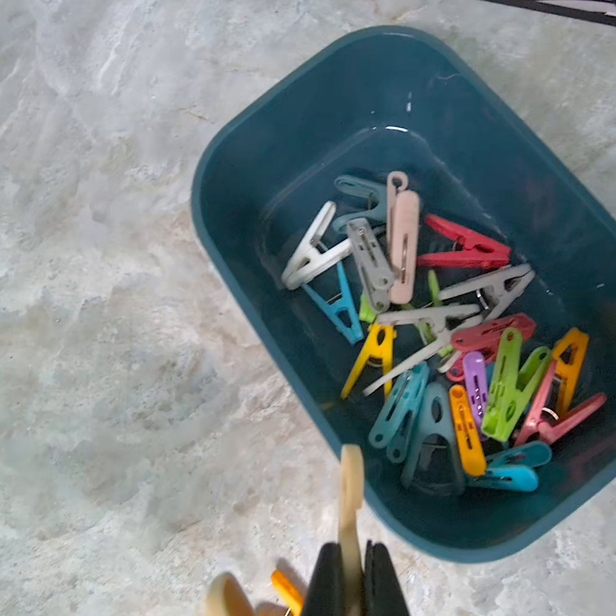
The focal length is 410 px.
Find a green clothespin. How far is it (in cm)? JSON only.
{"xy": [514, 385], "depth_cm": 21.9}
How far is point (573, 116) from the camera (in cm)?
27.2
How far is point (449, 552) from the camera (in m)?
0.17
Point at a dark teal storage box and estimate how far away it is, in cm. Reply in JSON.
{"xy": [385, 105], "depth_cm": 26.4}
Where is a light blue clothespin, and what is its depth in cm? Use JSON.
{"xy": [393, 427], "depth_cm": 22.4}
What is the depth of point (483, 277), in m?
0.24
